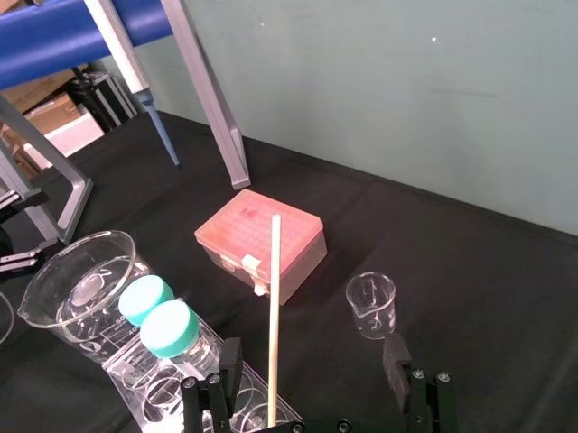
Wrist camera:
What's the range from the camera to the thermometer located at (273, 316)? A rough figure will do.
208 mm
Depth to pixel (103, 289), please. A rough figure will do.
304 mm
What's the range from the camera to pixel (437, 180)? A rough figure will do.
770 mm
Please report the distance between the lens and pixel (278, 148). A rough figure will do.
573 mm
